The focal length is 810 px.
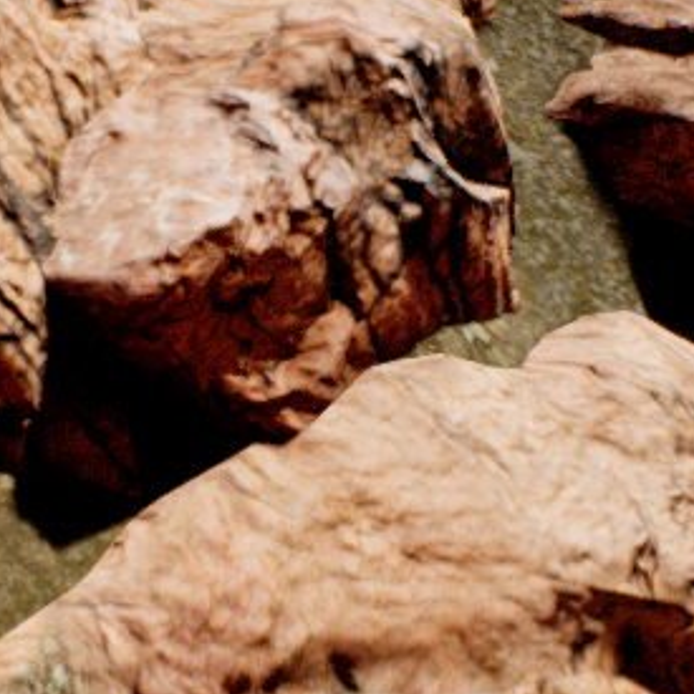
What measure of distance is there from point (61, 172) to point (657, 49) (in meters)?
29.2

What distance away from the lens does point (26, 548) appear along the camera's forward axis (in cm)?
1571

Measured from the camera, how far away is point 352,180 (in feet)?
63.9

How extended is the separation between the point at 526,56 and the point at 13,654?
3033 centimetres

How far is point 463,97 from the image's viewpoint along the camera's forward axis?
23060mm

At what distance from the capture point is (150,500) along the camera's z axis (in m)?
17.8

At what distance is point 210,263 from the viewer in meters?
16.5

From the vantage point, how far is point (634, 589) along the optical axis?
19.1m

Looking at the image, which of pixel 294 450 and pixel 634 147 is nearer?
pixel 294 450

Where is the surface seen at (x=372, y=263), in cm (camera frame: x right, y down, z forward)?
(53, -207, 1970)

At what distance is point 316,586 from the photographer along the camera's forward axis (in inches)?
653

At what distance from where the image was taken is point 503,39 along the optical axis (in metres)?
34.6

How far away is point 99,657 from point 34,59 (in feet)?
43.9

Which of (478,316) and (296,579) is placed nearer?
(296,579)

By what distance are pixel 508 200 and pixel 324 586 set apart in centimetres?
1375

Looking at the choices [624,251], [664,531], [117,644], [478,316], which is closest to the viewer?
[117,644]

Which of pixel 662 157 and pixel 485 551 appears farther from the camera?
pixel 662 157

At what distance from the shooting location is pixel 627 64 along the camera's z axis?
36.1 metres

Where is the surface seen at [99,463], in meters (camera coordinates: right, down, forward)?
(-5.40, 2.48, 17.17)

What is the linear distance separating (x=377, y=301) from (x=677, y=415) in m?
9.20

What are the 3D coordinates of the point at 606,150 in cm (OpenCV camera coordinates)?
(1019, -794, 3294)

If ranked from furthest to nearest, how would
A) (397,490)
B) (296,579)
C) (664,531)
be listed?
(664,531) → (397,490) → (296,579)

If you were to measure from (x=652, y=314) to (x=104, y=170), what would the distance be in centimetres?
1993
